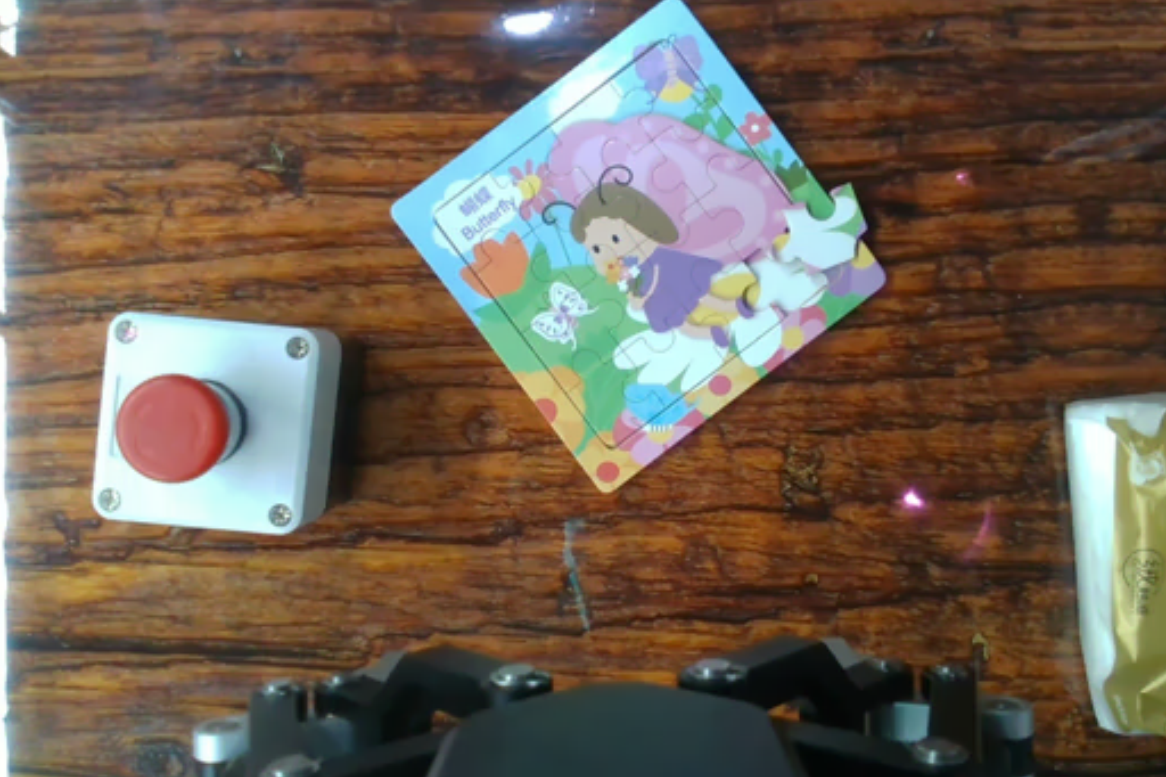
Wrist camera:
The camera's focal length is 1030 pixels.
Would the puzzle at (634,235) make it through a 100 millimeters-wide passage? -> no
